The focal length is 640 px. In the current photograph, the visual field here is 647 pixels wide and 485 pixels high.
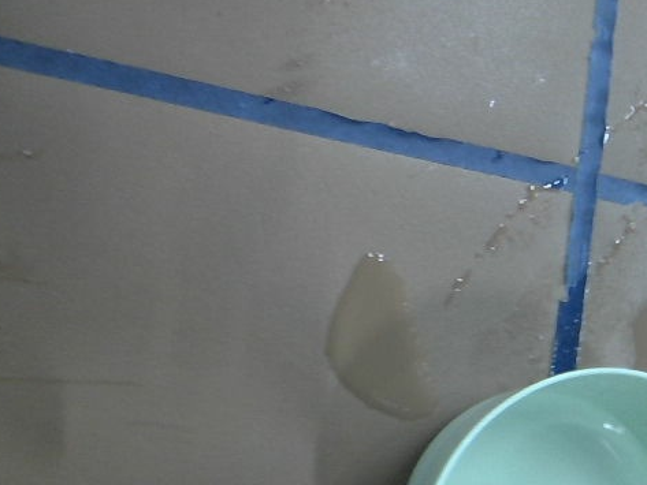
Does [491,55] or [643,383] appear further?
[491,55]

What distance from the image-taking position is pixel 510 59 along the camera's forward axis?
24.9 cm

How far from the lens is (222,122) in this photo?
220 millimetres

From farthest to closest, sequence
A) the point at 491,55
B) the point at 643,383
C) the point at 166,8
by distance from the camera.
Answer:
the point at 491,55 → the point at 166,8 → the point at 643,383

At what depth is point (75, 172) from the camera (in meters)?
0.207

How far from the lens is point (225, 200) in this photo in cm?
21.7

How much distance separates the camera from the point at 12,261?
199 mm

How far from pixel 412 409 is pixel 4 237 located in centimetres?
14.9

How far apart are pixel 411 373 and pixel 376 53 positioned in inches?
4.57

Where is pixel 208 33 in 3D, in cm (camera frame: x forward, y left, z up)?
(22.3, 4.0, 7.3)

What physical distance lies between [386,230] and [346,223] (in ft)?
0.048

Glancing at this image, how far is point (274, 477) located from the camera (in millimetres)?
210

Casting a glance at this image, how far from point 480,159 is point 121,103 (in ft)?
0.427

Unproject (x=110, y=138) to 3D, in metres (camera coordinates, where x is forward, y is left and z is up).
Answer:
(0.211, 0.071, 0.035)

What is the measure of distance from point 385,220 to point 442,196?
24 millimetres

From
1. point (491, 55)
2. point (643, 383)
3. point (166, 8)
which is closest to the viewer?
point (643, 383)

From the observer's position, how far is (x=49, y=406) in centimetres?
19.6

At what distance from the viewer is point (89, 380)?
200 millimetres

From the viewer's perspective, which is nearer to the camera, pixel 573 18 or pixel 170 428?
pixel 170 428

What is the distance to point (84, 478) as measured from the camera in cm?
19.6

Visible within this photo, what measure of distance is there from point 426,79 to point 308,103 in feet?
0.150

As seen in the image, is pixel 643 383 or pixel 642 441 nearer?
pixel 643 383

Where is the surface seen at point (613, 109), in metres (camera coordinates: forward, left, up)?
(0.256, -0.112, 0.051)
